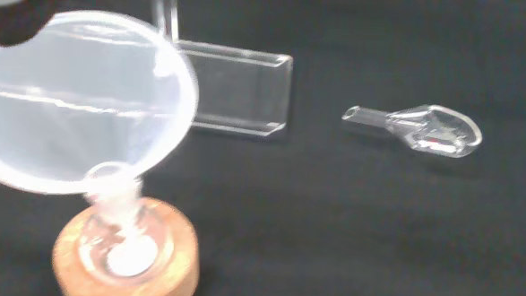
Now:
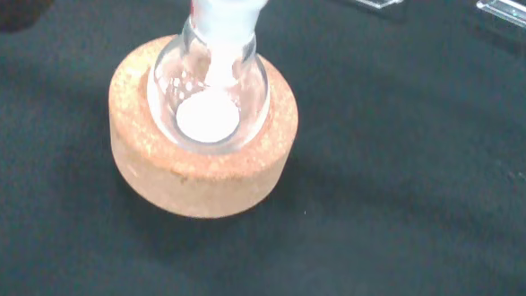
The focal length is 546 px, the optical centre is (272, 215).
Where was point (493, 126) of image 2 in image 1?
[362, 211]
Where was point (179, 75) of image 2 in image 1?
[99, 236]
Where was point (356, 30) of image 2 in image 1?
[248, 157]
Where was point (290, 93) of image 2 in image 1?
[189, 227]
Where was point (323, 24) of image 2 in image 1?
[223, 158]
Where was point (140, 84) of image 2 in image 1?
[74, 247]
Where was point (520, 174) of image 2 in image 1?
[385, 246]
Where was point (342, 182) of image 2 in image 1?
[244, 281]
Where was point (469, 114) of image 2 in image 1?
[343, 205]
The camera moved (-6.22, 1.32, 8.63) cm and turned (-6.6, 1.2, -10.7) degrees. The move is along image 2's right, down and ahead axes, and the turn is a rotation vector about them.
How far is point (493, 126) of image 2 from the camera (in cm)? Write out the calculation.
Match in image 1: (362, 211)
Lens distortion: small
Without the rotation = (362, 211) rotated by (6.6, -1.2, 10.7) degrees = (356, 164)
Parallax in x = 356 - 493 = -137 px
Pixels from centre = 356 - 272 = 84 px
Depth = (focal length × move right - pixels from centre × move ahead) / parallax = (546 × (-6.22) - 84 × 8.63) / (-137) = (-3396.12 - 724.92) / (-137) = -4121.04 / (-137) = 30.1 cm
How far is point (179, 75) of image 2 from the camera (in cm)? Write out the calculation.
Match in image 1: (99, 236)
Lens distortion: small
Without the rotation = (99, 236) rotated by (6.6, -1.2, 10.7) degrees = (90, 139)
Parallax in x = 90 - 179 = -89 px
Pixels from centre = 90 - 272 = -182 px
Depth = (focal length × move right - pixels from centre × move ahead) / parallax = (546 × (-6.22) - (-182) × 8.63) / (-89) = (-3396.12 - (-1570.66)) / (-89) = -1825.46 / (-89) = 20.5 cm
